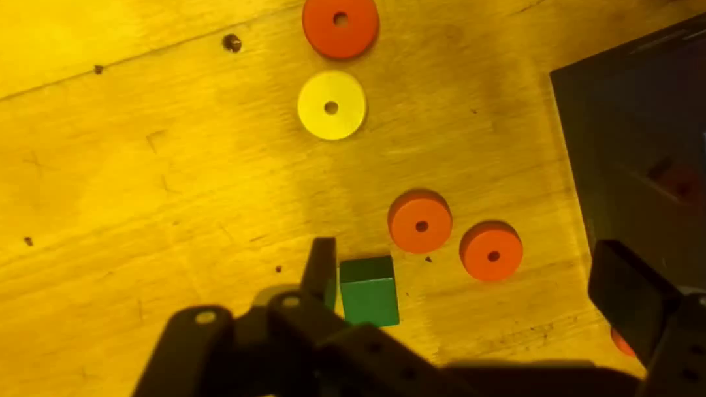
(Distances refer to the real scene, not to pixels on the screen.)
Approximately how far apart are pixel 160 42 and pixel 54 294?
0.170m

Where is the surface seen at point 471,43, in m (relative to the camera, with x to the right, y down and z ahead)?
(0.062, -0.081, 0.245)

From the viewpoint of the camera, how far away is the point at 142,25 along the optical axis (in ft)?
0.790

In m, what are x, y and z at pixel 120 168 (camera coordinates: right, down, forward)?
(-0.127, -0.017, 0.270)

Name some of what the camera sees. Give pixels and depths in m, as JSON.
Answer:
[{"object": "green block", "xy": [371, 294], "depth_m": 0.274}]

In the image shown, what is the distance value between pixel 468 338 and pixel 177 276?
19.1 cm

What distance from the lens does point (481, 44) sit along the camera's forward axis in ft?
0.804

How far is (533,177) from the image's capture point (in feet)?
0.899

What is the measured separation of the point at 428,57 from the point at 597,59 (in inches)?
3.38

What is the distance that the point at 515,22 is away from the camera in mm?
241

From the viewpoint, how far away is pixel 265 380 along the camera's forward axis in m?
0.117

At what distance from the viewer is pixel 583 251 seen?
294mm

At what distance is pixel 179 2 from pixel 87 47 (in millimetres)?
53

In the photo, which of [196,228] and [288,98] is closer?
[288,98]

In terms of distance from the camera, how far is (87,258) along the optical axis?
0.291 m

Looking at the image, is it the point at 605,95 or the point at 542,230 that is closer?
the point at 605,95

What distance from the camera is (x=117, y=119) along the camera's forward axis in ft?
0.849

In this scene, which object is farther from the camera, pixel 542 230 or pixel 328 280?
pixel 542 230
